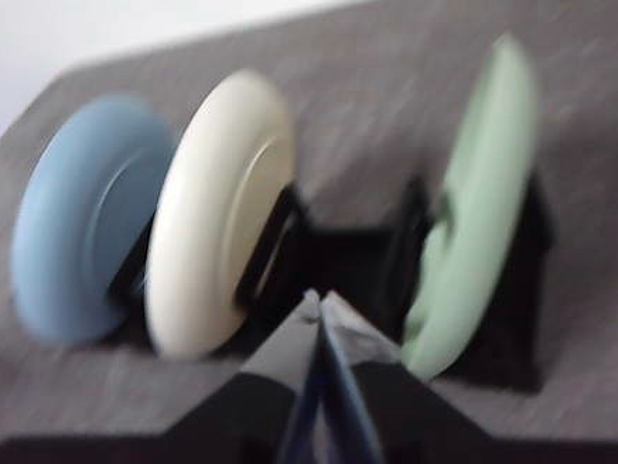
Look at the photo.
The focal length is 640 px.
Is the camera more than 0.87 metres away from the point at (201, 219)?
No
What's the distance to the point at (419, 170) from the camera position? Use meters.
0.538 metres
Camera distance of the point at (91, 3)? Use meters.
0.956 metres
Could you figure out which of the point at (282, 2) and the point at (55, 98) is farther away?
The point at (55, 98)
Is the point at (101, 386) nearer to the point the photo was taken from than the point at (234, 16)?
Yes
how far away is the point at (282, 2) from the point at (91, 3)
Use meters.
0.315 metres
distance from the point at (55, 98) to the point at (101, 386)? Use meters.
0.631 metres
